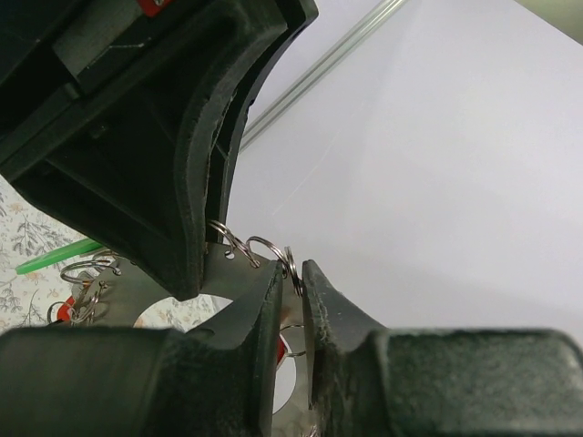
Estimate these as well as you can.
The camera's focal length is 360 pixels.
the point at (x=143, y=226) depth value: 0.13 metres
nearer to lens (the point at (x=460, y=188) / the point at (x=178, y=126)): the point at (x=178, y=126)
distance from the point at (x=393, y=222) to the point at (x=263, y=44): 0.69 metres
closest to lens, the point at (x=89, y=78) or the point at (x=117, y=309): the point at (x=89, y=78)
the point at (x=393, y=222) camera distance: 0.74 metres
